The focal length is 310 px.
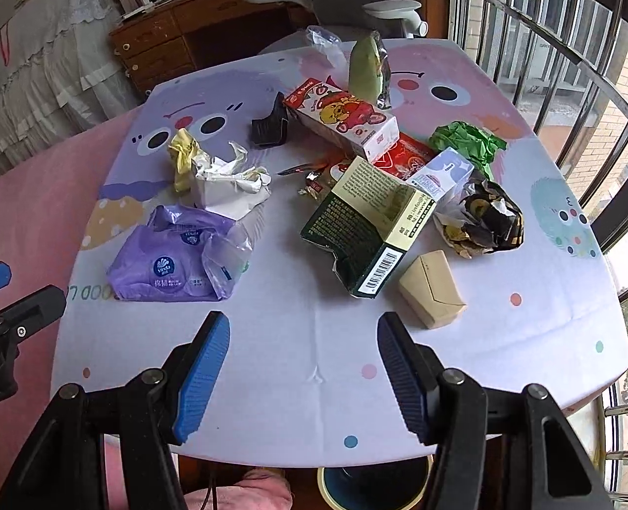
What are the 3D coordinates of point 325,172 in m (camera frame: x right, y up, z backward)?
(0.012, 0.083, -0.299)

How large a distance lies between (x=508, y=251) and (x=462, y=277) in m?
0.056

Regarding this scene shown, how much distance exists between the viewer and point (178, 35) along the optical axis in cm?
105.2

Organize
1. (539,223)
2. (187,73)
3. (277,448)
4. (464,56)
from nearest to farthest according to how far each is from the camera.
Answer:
(277,448) → (539,223) → (464,56) → (187,73)

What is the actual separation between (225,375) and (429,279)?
17.4cm

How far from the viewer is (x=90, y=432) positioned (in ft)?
0.182

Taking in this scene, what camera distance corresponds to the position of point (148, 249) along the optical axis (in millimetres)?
254

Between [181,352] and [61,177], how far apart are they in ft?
3.235

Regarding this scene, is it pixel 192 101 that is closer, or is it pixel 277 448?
pixel 277 448

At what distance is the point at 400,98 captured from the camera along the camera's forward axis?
361 mm

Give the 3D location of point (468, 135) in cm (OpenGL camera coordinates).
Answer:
(16.5, 12.3, -27.4)

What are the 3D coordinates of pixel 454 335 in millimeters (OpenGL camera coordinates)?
(109, -63, -213)

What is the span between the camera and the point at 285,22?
3.559 ft

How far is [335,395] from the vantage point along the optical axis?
208 mm

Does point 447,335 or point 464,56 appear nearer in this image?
point 447,335

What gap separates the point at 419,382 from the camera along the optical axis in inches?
2.99

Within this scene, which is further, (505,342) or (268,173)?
(268,173)

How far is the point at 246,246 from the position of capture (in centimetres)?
26.9

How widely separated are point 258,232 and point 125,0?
1821 mm

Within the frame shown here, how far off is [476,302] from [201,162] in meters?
0.283

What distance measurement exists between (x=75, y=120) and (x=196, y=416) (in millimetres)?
1898

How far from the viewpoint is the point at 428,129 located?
0.323 meters

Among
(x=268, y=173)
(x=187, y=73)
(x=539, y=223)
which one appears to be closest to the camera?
(x=539, y=223)
